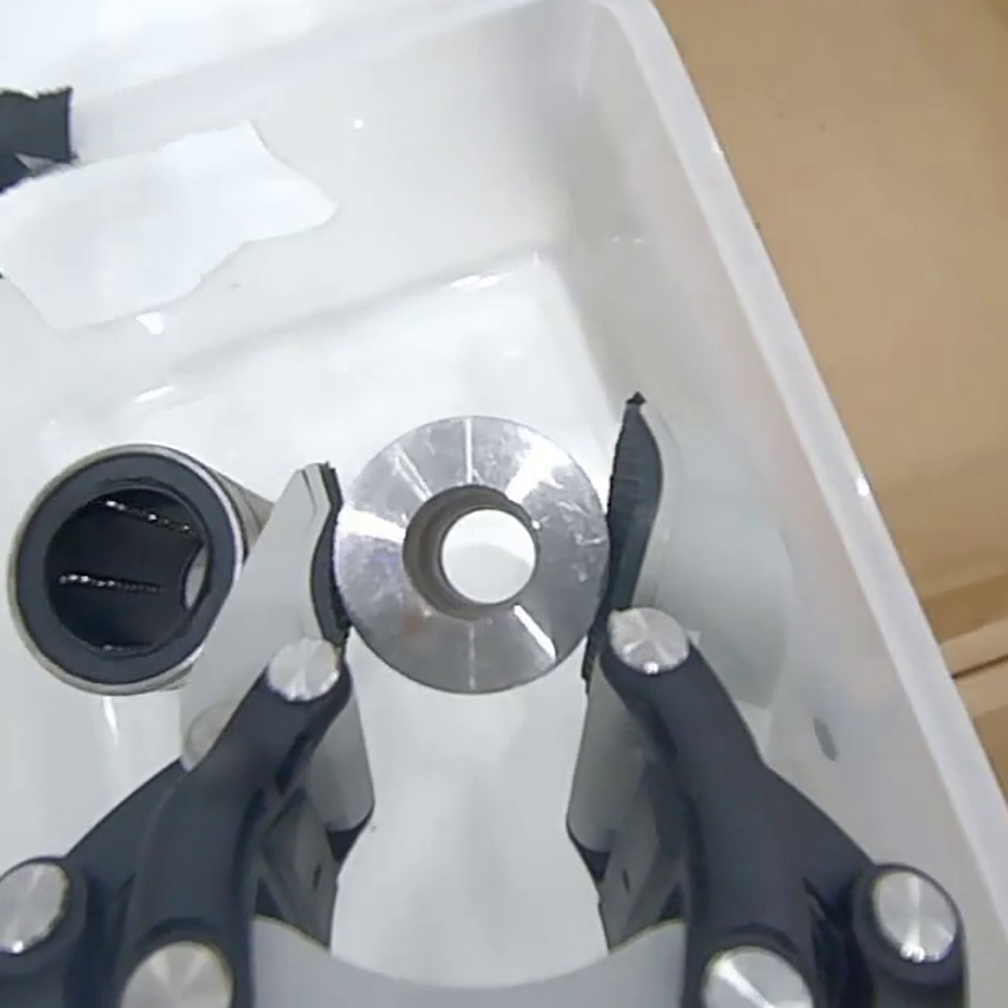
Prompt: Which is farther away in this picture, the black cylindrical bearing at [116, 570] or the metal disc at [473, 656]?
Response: the black cylindrical bearing

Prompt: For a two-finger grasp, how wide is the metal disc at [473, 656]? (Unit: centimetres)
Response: 3.8 cm

